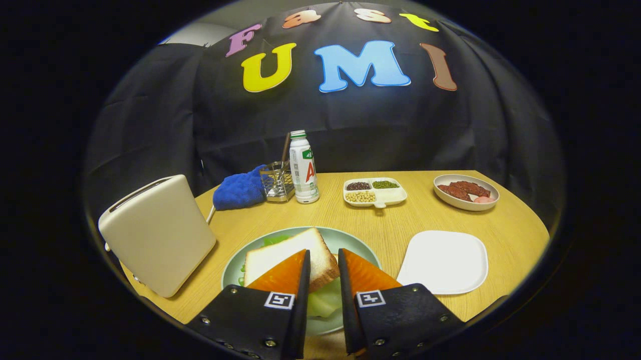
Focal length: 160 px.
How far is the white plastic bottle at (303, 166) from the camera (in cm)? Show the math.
Actual size ~ 5.9 cm
Endpoints: (290, 169), (314, 165)
Apparent size = sqrt((314 - 290)**2 + (169 - 165)**2) = 24 px
Depth = focal length * actual size / apparent size = 160 * 5.9 / 24 = 39.3 cm
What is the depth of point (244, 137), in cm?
70.4
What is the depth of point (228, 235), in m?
0.29
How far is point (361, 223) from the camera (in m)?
0.31
